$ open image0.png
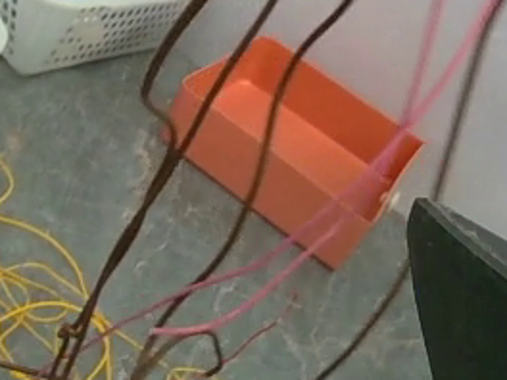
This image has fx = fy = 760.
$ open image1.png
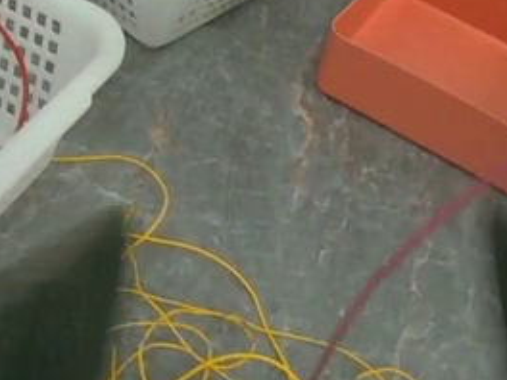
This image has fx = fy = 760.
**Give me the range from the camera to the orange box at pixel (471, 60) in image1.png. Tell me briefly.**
Close to 0.643 m.

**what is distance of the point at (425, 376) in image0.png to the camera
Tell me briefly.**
Estimated at 0.592 m.

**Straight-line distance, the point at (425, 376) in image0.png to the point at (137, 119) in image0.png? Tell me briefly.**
Just about 0.318 m.

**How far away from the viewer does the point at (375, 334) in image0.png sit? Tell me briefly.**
The camera is 0.601 m from the point at (375, 334) in image0.png.

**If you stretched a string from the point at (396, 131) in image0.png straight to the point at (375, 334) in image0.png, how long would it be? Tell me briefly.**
About 0.231 m, straight-line.

